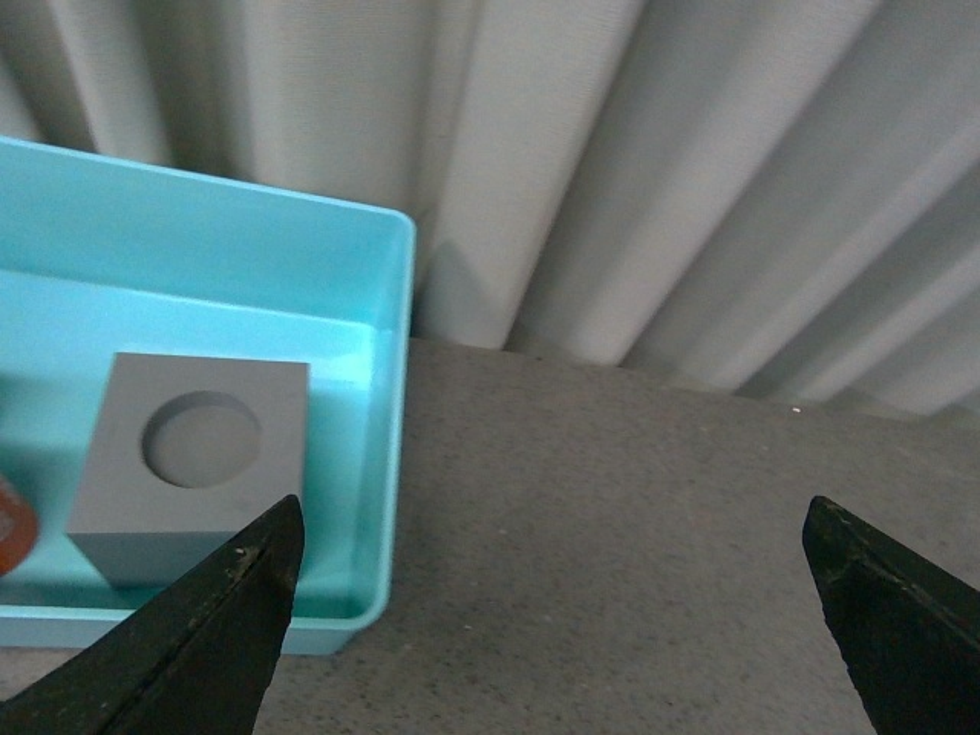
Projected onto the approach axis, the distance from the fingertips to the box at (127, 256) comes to 28.8cm.
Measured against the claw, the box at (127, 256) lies left.
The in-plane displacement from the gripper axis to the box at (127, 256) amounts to 23.7cm left and 5.6cm down.
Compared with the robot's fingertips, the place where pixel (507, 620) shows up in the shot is lower.
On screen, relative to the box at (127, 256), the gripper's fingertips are lower.
